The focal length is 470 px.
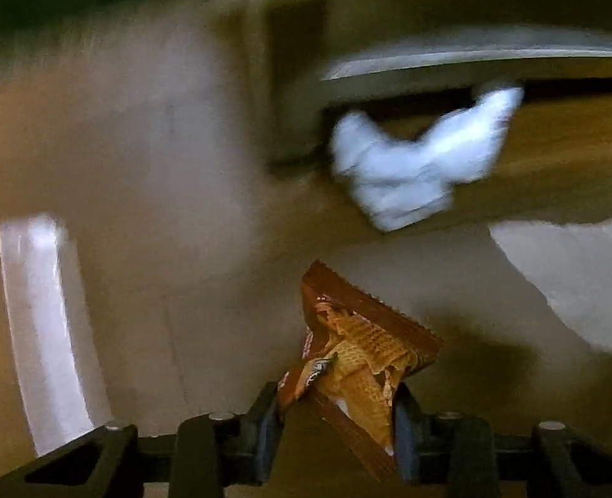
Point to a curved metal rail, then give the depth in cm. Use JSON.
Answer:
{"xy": [547, 67], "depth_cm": 27.4}

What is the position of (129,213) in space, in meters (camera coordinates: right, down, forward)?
(-0.121, -0.025, 0.308)

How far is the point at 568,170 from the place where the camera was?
330 millimetres

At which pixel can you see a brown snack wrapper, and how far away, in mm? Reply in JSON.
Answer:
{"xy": [358, 354], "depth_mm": 143}

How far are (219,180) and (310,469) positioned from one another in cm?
19.9

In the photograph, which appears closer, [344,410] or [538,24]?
[344,410]

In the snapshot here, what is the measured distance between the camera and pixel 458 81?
0.914ft

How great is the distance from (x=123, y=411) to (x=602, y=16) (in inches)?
16.08

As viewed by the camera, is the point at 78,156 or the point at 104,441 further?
the point at 78,156

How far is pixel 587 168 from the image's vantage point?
1.088 ft

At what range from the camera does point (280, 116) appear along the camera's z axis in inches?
10.84

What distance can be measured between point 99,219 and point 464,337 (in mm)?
261

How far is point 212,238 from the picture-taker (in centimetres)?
30.6

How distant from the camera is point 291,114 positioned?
275 millimetres

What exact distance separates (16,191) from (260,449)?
308mm

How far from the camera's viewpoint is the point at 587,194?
32.6cm

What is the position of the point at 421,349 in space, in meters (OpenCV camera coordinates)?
(0.037, 0.032, 0.146)

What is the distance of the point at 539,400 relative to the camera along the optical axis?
0.286 m

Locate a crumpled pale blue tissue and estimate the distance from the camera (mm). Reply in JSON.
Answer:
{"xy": [416, 157], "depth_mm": 302}

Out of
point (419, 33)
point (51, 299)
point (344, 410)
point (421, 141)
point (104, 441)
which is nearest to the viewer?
point (104, 441)
